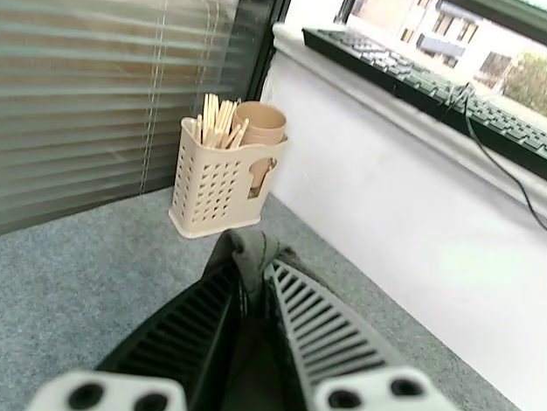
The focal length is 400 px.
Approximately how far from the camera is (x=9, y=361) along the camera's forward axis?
1.375ft

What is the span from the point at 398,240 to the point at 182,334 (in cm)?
57.7

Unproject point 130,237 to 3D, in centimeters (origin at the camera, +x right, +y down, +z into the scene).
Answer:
(-20.8, 4.6, 57.5)

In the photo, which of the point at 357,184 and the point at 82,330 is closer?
the point at 82,330

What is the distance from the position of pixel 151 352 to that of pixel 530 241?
545 millimetres

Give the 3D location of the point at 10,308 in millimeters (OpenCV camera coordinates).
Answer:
(-304, 119, 456)

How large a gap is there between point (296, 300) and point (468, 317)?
56.6cm

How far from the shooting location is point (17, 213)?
0.55m

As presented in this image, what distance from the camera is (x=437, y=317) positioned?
61.3 centimetres

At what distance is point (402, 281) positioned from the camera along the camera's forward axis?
63.9 centimetres

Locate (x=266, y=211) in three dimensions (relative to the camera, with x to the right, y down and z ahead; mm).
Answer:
(-12, 10, 709)

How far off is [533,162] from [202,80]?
47.8cm

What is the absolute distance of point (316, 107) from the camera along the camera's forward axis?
67.5 centimetres

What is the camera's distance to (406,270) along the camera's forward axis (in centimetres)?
63.1

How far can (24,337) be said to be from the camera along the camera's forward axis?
0.44 metres

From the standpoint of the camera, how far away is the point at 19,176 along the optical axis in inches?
20.81

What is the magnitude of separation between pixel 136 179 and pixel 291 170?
0.907 feet

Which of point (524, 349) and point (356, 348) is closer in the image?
point (356, 348)

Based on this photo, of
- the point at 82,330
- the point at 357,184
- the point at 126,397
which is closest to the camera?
the point at 126,397

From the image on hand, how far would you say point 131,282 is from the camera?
1.723ft

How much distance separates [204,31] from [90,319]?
1.399ft

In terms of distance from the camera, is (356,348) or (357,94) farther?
(357,94)

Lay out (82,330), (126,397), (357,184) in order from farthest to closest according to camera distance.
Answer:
(357,184)
(82,330)
(126,397)
